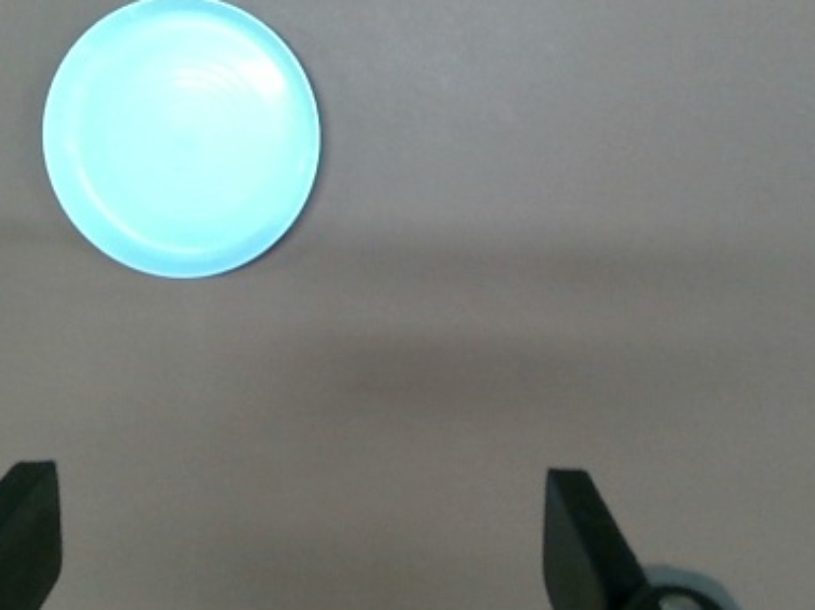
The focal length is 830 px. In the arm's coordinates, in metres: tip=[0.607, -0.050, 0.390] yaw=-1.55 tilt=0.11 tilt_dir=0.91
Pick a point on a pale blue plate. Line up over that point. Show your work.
Pale blue plate: pixel (180, 131)
Going straight down, the gripper lands at: (392, 248)
Gap right in the picture: about -0.141 m
Gap up in the picture: about 0.080 m
Picture right, in the arm's axes = (cos(yaw), sin(yaw)) = (cos(-1.55), sin(-1.55)) = (0.021, -1.000)
Picture up, in the arm's axes = (-sin(yaw), cos(yaw)) = (1.000, 0.021)
Move = gap right * picture right + gap up * picture up = -0.141 * (0.021, -1.000) + 0.080 * (1.000, 0.021) = (0.077, 0.143) m
Target = tip + move = (0.607, -0.050) + (0.077, 0.143) = (0.684, 0.093) m
Length of the move = sqrt(0.077^2 + 0.143^2) = 0.162 m
Lined up before moving (within 0.02 m)? 0.162 >= 0.02, so no
